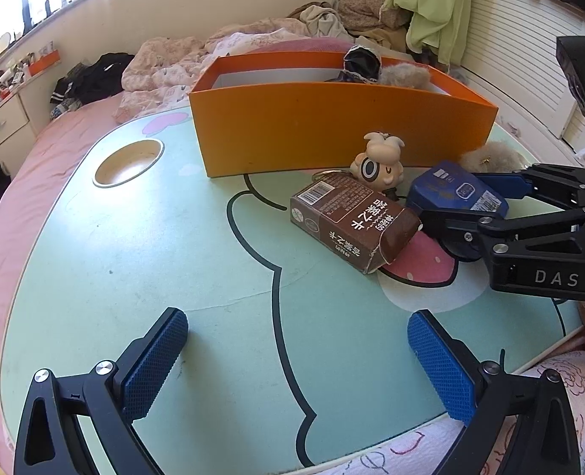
From the camera, how far is pixel (x=419, y=270)? No need to be exact.
=> Somewhere near 132 mm.
Could you tell me how far apart pixel (x=426, y=58) and pixel (x=277, y=76) really are? No need to be exact.
=> It's about 1028 mm.
How far is pixel (x=383, y=22) located from pixel (x=133, y=67)? No need to be exact.
=> The distance is about 1039 mm.
How much more distant from the viewpoint is pixel (x=383, y=22) than pixel (x=277, y=76)? No need to be exact.
=> That's about 553 mm.
Say the depth of pixel (x=93, y=376). No need to be exact.
=> 56 mm or so.
